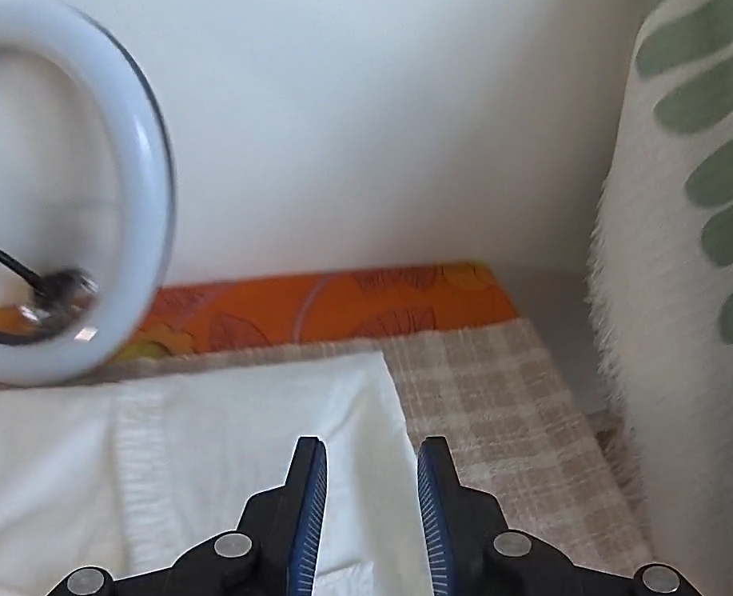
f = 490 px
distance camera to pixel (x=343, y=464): 8.8 inches.
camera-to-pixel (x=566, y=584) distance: 2.5 inches.
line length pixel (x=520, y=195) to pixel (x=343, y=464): 10.5 inches.
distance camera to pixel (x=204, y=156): 12.5 inches.
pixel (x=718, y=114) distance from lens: 9.3 inches.
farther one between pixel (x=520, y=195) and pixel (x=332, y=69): Pixel (x=520, y=195).
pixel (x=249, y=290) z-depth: 14.9 inches.
